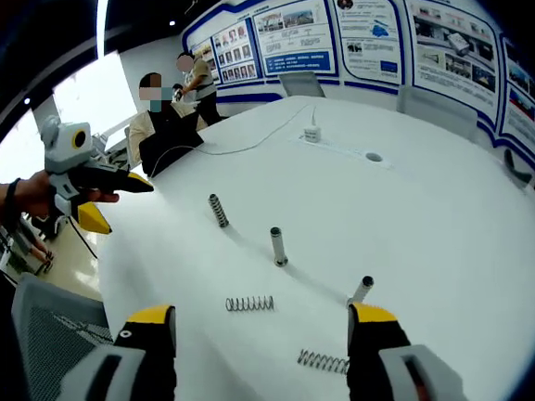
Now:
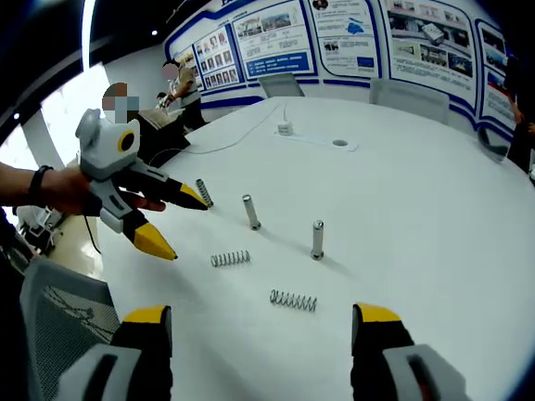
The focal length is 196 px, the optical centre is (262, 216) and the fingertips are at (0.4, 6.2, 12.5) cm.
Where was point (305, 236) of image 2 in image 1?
[339, 278]
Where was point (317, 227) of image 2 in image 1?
[366, 285]
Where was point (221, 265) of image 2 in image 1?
[237, 309]
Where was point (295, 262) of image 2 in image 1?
[326, 312]
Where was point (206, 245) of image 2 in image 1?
[218, 277]
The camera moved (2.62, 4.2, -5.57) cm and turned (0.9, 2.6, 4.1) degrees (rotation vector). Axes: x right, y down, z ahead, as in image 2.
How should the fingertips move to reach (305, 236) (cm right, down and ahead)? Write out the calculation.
Same point in image 1: (339, 278)
Lens distortion: too large to triangulate
Depth by eye ≈ 26.6 cm
Right of the camera ≈ 6.0 cm
Down from the camera ≈ 2.8 cm
Offset = (right, down, depth) - fingertips = (6.0, 2.8, 26.6) - (0.4, 6.2, 12.5) = (5.6, -3.4, 14.1) cm
Between the fingers? no
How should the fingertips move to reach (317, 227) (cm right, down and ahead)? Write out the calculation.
Same point in image 1: (366, 285)
Lens distortion: too large to triangulate
Depth by eye ≈ 19.9 cm
Right of the camera ≈ 5.8 cm
Down from the camera ≈ 1.2 cm
Offset = (right, down, depth) - fingertips = (5.8, 1.2, 19.9) - (0.4, 6.2, 12.5) = (5.4, -5.0, 7.4) cm
Between the fingers? no
